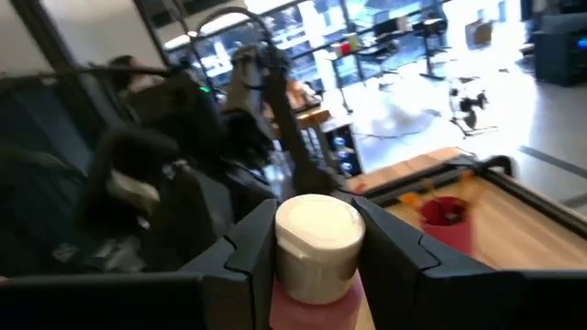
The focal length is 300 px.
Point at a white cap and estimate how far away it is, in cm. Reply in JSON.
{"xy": [318, 223], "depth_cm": 8.8}
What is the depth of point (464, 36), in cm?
438.9
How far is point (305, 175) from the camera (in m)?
0.635
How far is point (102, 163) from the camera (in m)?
0.154
